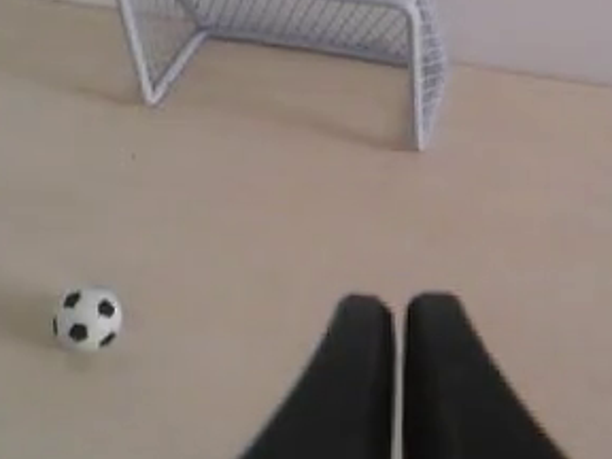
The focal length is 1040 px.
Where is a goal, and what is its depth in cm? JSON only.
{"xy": [281, 37], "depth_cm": 76.8}
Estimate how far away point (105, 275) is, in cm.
61.8
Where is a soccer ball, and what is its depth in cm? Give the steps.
Location: (90, 319)
Opposite edges: (54, 319), (122, 319)
Apparent size = 122 - 54 = 68 px
True size ≈ 3.5 cm
Distance = focal length * true size / apparent size = 1040 * 3.5 / 68 = 53.5 cm
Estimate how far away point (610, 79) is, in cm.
72.6
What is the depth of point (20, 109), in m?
0.732
